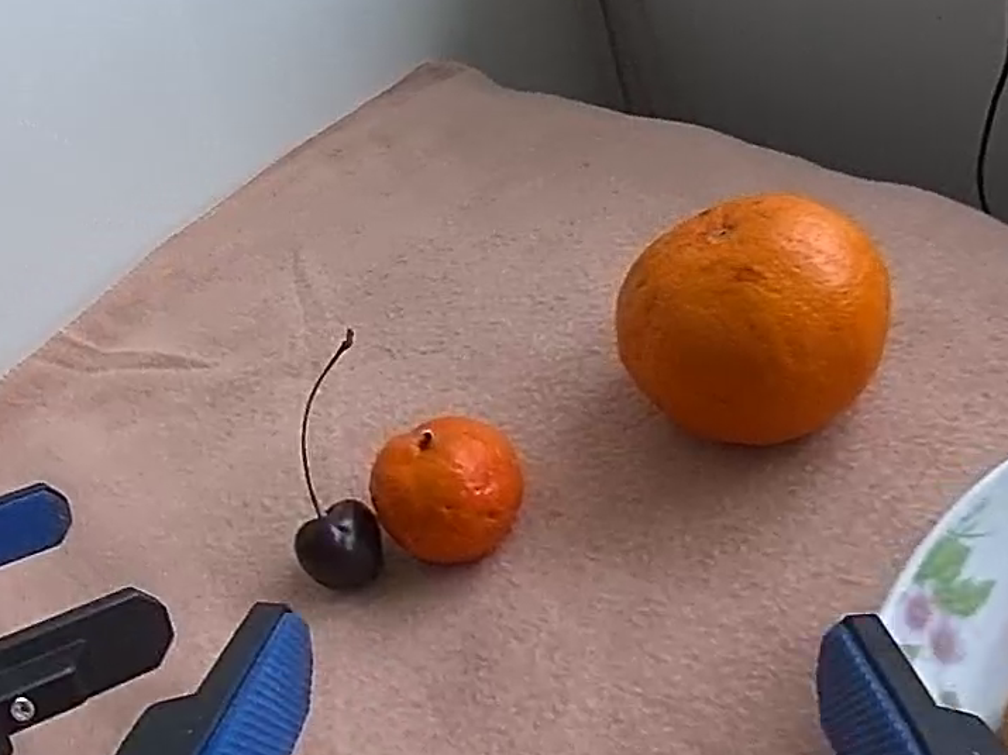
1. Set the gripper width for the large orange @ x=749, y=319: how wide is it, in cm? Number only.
7.0
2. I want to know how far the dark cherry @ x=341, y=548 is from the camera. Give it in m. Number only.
0.227
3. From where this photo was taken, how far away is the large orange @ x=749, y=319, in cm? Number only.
19.8
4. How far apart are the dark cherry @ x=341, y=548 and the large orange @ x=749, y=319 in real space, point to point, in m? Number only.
0.121
